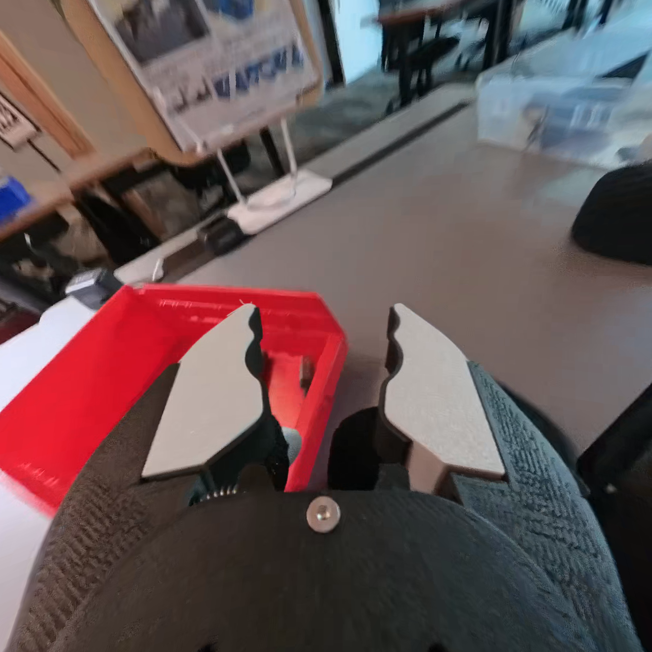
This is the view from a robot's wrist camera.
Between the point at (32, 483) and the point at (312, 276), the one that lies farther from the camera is the point at (312, 276).
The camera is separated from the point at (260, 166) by 2945 mm.
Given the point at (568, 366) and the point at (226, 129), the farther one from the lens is the point at (226, 129).
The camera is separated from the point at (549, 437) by 208 mm.
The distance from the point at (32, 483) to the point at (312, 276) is 363 mm.
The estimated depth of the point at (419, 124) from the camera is 686 mm.
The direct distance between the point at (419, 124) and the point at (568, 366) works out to 695 mm.
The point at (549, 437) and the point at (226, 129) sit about 615 mm from each other.
